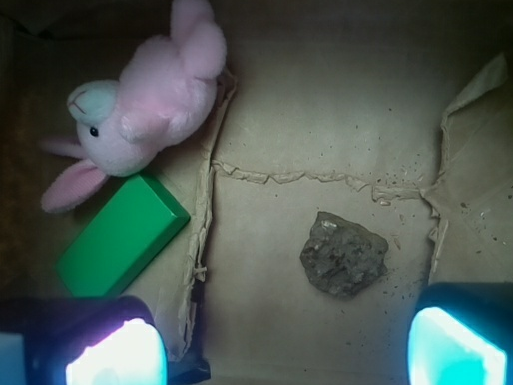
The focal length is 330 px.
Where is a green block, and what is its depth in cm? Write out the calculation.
Location: (142, 216)
Edges: (71, 292), (166, 191)
Span in the image = sqrt((166 - 71)^2 + (292 - 191)^2) = 139 px
Physical span: about 6.6 cm
Distance = focal length * physical span / span in the image = 330 * 6.6 / 139 = 15.7 cm
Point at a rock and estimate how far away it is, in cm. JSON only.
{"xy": [334, 245], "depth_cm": 14.5}
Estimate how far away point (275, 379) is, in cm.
15.4
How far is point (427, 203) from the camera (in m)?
0.149
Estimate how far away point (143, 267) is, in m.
0.155
